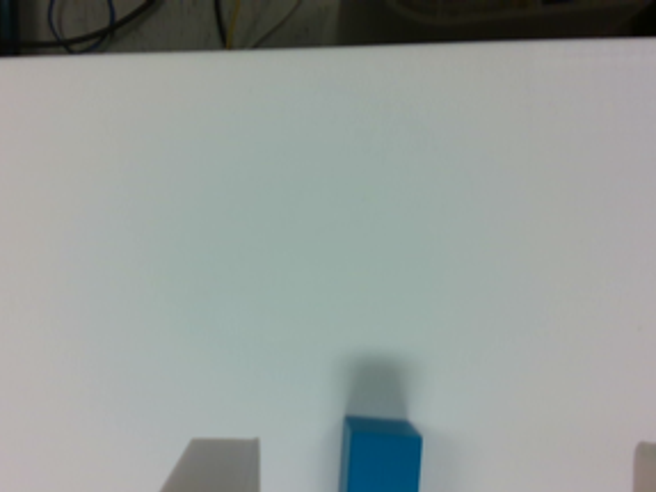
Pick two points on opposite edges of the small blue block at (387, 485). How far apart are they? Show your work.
Real size ≈ 3.0 cm
Endpoints: (342, 482), (417, 487)
Size in pixels = sqrt((417 - 342)^2 + (487 - 482)^2) = 75 px
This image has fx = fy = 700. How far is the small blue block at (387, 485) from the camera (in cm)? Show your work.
Distance = focal length * real size / size in pixels = 700 * 3.0 / 75 = 28.0 cm
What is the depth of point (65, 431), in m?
0.31
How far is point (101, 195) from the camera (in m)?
0.31
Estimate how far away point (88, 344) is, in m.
0.31
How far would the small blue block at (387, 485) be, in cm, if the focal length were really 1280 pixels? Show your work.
Distance = focal length * real size / size in pixels = 1280 * 3.0 / 75 = 51.2 cm
